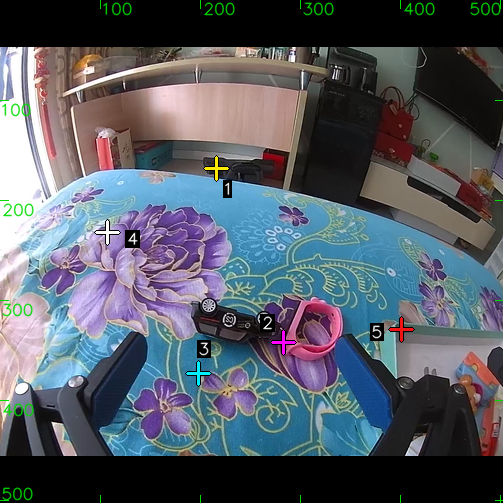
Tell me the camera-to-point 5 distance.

17.3cm

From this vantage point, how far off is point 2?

17.2cm

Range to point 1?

116.1cm

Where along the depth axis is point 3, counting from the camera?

15.1cm

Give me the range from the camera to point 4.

25.8cm

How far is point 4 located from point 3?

22.3cm

